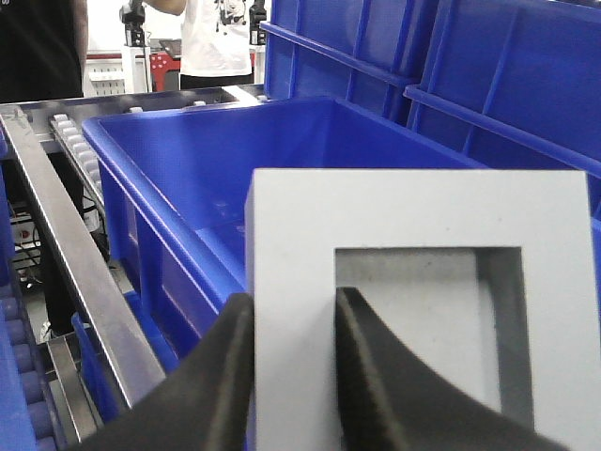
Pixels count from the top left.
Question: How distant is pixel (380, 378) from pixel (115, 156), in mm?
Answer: 395

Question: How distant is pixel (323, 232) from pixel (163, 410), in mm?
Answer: 56

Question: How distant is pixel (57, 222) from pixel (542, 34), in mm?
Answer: 636

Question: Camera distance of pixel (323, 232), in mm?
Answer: 112

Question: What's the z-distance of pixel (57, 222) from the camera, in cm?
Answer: 57.2

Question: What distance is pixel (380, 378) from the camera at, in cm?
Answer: 7.7

